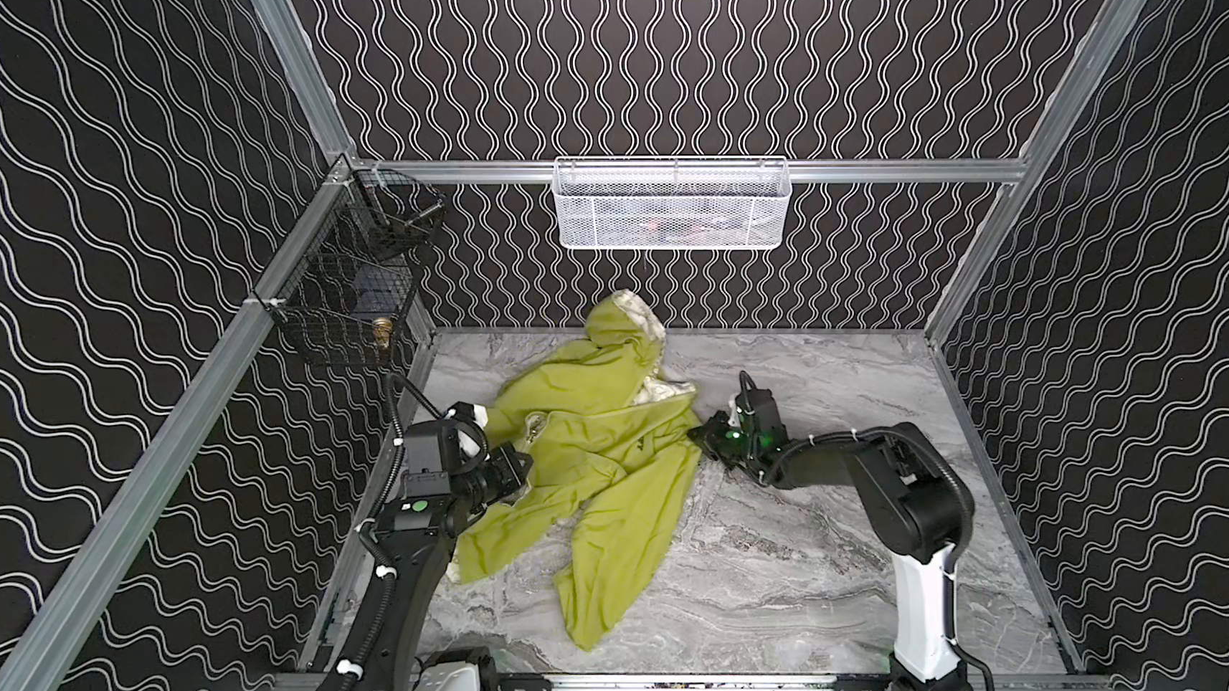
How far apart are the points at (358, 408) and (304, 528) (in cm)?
24.4
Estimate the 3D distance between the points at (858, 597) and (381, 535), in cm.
70.7
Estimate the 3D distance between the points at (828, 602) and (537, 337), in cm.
80.1
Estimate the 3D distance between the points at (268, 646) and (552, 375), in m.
0.604
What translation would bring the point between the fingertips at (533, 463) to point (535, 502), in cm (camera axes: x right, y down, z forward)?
-1.7, 8.0, 9.4
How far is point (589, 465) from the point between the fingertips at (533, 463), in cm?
13.5
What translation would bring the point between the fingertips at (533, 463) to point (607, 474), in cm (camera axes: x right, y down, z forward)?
10.6, 3.4, 11.0
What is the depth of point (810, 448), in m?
0.736
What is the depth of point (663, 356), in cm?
114.2
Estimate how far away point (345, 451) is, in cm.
96.2
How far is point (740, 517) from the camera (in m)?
0.947
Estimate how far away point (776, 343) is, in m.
1.209
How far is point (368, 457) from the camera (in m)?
1.036
